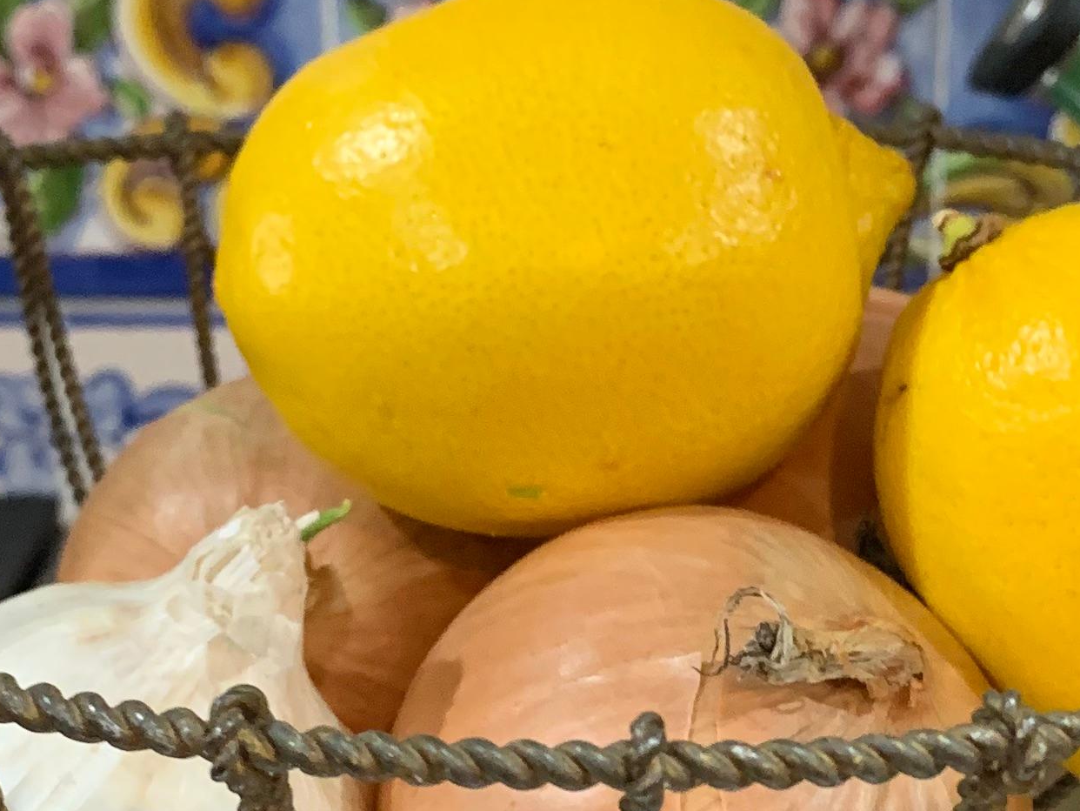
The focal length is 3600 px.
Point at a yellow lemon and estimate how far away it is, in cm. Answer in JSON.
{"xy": [550, 252], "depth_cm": 43.8}
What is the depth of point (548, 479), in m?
0.454
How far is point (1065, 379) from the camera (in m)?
0.442
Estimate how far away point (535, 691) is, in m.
0.432
